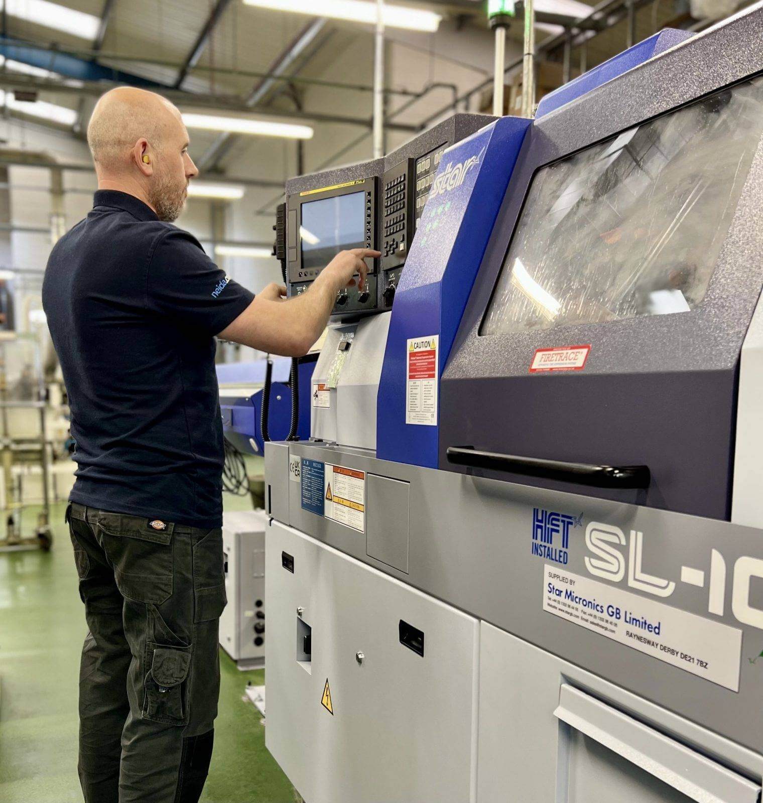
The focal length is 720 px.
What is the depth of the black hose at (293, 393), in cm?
180.1
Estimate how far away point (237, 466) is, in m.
3.775
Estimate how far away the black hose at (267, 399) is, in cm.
192.9
